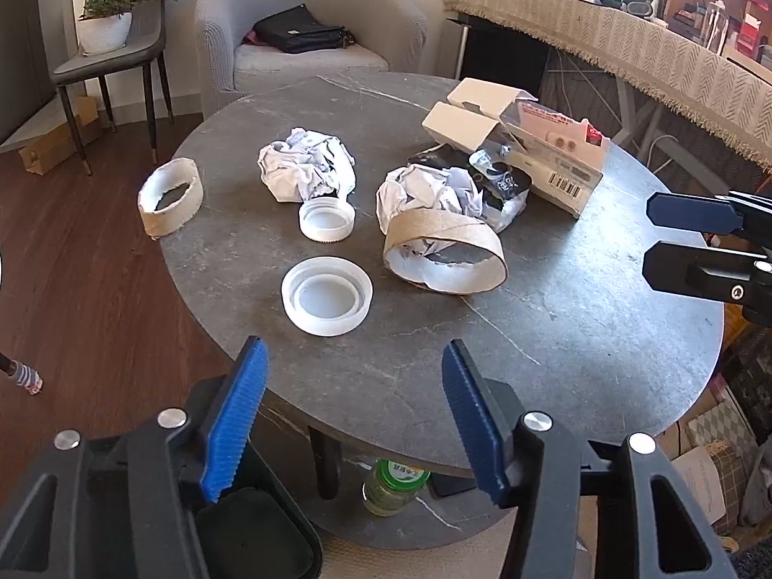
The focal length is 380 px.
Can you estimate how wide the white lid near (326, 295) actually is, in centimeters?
4.1
